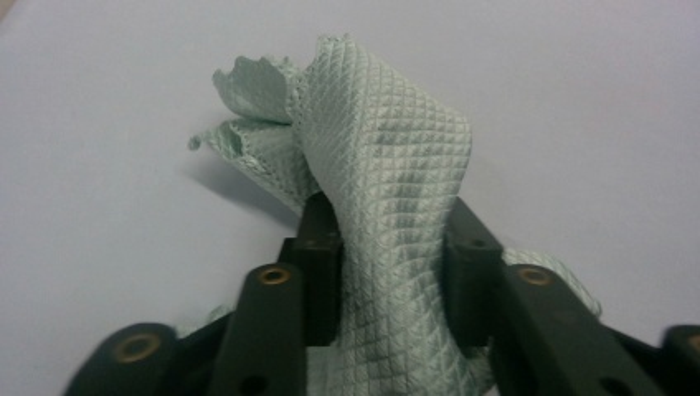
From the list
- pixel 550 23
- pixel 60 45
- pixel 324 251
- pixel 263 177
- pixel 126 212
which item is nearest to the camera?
pixel 324 251

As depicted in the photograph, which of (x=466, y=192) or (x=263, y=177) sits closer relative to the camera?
(x=263, y=177)

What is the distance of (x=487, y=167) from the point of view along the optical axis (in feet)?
0.463

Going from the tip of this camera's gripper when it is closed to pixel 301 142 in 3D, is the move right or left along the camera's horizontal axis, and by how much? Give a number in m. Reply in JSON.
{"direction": "left", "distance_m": 0.022}

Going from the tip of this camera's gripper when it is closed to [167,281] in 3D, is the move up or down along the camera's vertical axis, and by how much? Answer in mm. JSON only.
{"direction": "down", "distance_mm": 20}

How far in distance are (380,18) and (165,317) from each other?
156 mm

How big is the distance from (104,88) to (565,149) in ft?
0.619

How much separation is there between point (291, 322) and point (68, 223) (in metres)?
0.103

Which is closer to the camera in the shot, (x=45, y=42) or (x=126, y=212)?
(x=126, y=212)

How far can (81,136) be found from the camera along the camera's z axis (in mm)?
133

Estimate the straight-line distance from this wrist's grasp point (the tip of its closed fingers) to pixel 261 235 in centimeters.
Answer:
4.0

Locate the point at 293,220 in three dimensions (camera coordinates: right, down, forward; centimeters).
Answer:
(-1.7, 0.7, 10.9)

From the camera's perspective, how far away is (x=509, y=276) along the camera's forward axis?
6.8cm

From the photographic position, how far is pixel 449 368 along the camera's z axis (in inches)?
2.70

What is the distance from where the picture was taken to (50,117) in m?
0.135

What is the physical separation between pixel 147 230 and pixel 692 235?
7.69 inches

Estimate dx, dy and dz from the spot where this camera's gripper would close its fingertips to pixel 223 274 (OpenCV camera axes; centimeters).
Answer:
(-4.9, 1.8, 0.2)

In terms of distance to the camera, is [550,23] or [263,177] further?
[550,23]

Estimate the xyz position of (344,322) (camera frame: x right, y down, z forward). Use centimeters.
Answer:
(-0.1, 2.7, 7.7)

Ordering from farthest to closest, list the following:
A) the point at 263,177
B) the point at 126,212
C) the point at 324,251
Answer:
1. the point at 126,212
2. the point at 263,177
3. the point at 324,251

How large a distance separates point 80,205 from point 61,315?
0.037 m

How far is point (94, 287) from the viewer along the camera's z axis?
0.352 feet

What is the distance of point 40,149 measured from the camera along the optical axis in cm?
12.9

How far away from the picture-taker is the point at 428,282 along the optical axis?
0.076 metres

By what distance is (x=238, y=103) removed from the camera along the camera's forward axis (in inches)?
4.34

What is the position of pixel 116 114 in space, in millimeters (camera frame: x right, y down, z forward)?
(-90, -32, 138)

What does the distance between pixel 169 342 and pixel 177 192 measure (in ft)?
0.266
